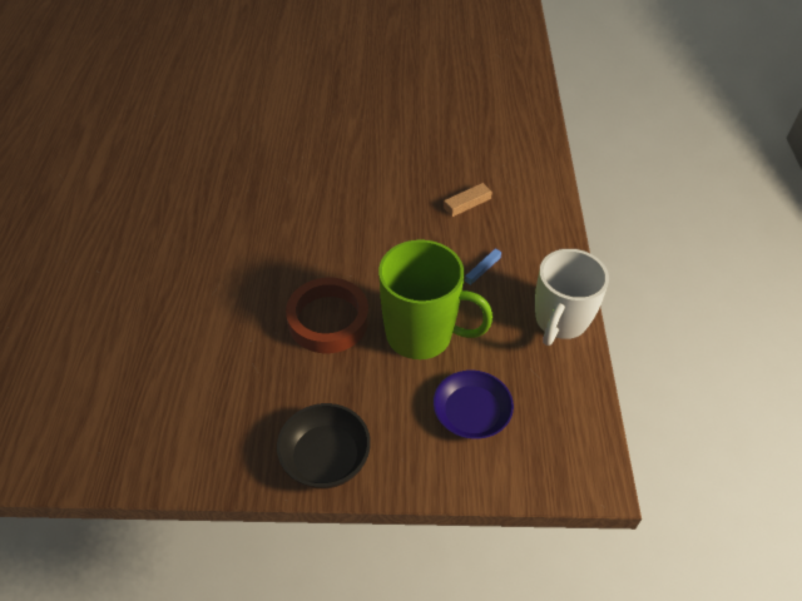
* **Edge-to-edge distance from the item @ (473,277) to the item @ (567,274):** 0.082 metres
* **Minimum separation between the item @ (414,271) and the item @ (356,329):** 0.020 metres
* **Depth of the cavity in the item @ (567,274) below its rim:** 0.077 metres
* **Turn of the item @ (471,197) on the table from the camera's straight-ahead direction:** 56°
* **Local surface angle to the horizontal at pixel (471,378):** 46°
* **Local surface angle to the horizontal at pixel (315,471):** 0°
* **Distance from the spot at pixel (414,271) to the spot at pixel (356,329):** 0.097 metres
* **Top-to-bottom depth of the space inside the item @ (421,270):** 0.112 metres
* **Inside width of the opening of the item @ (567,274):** 0.071 metres
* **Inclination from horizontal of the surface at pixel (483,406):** 0°
